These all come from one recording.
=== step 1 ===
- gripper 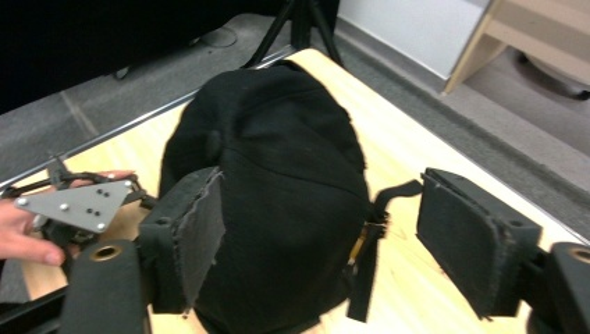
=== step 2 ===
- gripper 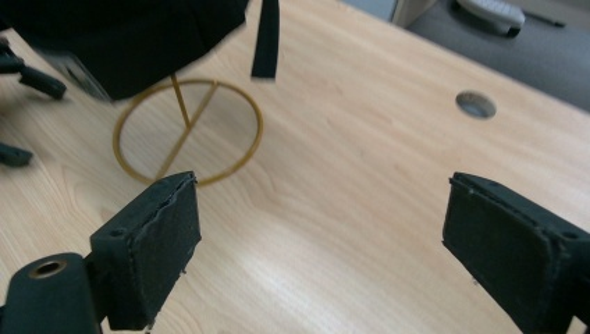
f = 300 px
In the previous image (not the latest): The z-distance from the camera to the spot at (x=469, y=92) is 1.5 m.
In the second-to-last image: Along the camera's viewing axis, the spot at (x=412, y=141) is 0.5 m out.
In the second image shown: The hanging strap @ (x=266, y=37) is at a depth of 0.2 m.
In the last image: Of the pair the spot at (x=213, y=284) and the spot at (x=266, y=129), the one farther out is the spot at (x=266, y=129).
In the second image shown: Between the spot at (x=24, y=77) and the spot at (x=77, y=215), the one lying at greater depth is the spot at (x=24, y=77).
